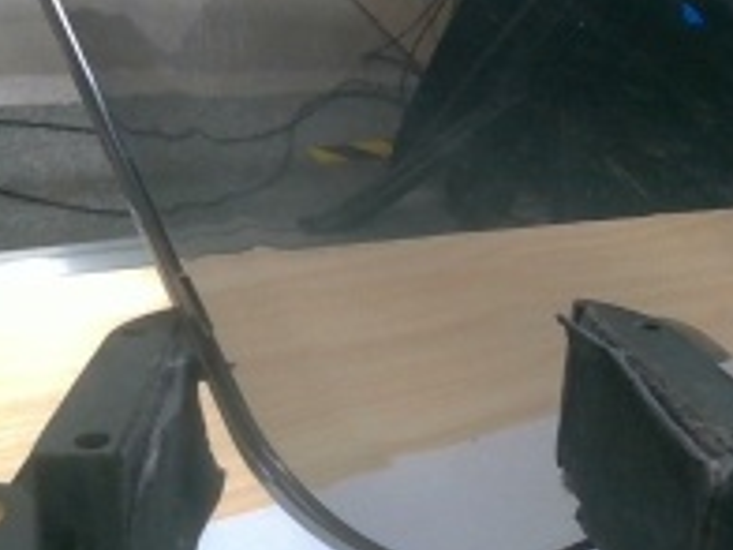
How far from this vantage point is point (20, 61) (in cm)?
144.6

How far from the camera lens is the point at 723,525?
0.228 ft

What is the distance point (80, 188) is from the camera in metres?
1.268

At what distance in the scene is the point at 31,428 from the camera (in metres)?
0.194

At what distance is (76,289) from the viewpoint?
0.784 feet

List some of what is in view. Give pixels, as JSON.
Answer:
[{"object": "lid", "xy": [484, 151]}]

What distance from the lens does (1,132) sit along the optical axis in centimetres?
129.0

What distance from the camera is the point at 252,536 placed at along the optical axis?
7.11 inches

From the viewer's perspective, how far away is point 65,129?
135.9 cm
